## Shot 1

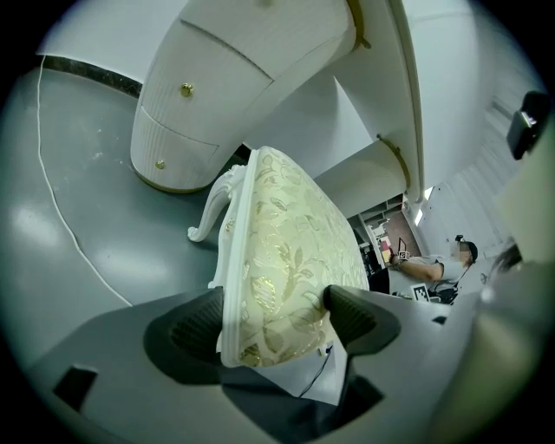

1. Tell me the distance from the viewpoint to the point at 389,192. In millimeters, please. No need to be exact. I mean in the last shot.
About 414 mm.
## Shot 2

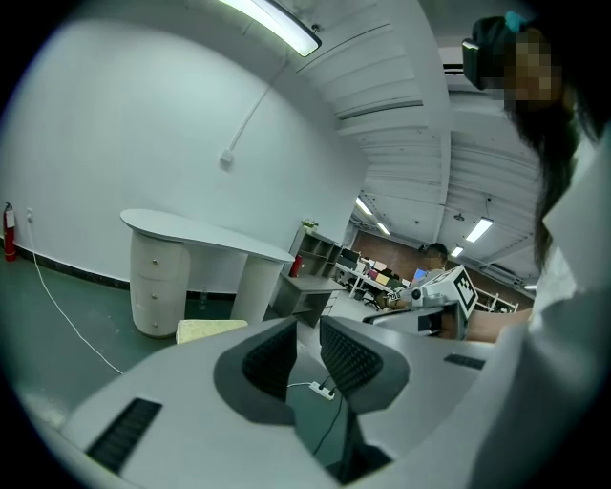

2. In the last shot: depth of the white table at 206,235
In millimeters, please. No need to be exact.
About 748 mm.
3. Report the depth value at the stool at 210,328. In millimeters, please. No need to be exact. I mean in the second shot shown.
About 531 mm.
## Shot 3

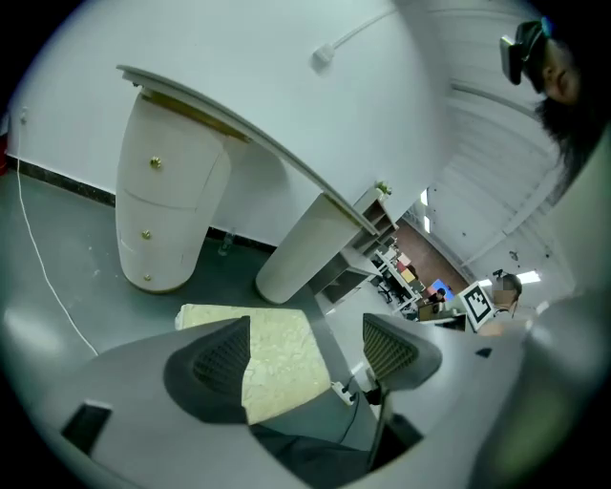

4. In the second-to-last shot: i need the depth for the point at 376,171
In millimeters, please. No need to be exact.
About 2406 mm.
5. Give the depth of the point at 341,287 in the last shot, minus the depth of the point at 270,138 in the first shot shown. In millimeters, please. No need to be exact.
1108 mm.
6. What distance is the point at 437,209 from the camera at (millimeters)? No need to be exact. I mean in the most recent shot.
About 2866 mm.
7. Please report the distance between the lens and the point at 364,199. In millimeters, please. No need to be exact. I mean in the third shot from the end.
About 481 mm.
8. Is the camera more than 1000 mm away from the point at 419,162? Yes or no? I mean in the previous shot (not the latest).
Yes.
